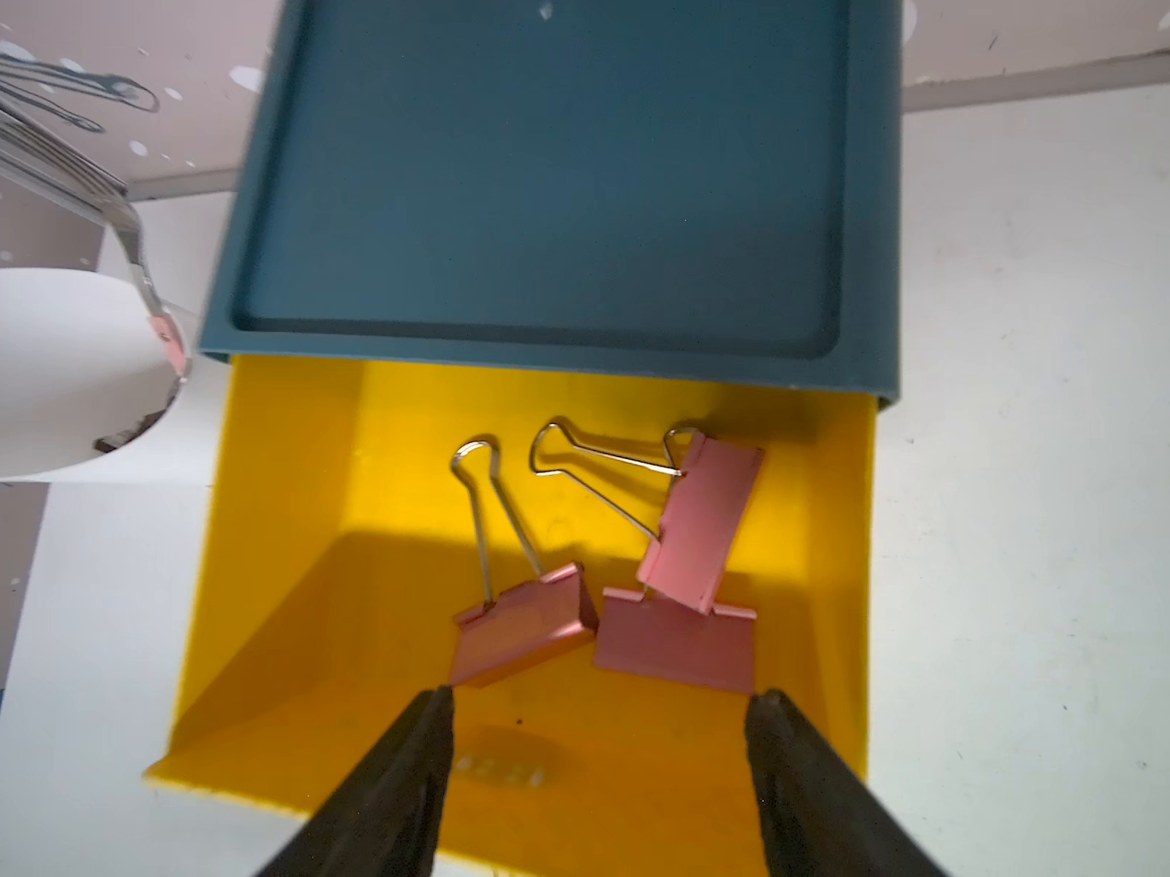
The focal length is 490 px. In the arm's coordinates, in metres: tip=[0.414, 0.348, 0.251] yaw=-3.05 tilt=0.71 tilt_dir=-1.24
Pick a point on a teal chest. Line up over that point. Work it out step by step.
Teal chest: pixel (561, 175)
Going straight down, the gripper lands at: (641, 651)
Gap right in the image: about -0.012 m
Gap up in the image: about 0.118 m
Image right, in the arm's axes = (cos(yaw), sin(yaw)) = (cos(-3.05), sin(-3.05)) = (-0.996, -0.091)
Image up, in the arm's axes = (-sin(yaw), cos(yaw)) = (0.091, -0.996)
Move = gap right * image right + gap up * image up = -0.012 * (-0.996, -0.091) + 0.118 * (0.091, -0.996) = (0.023, -0.116) m
New position = tip + move = (0.414, 0.348) + (0.023, -0.116) = (0.437, 0.232) m
Distance to move = sqrt(0.023^2 + (-0.116)^2) = 0.118 m
Lined up to begin with (within 0.02 m)? 0.118 >= 0.02, so no
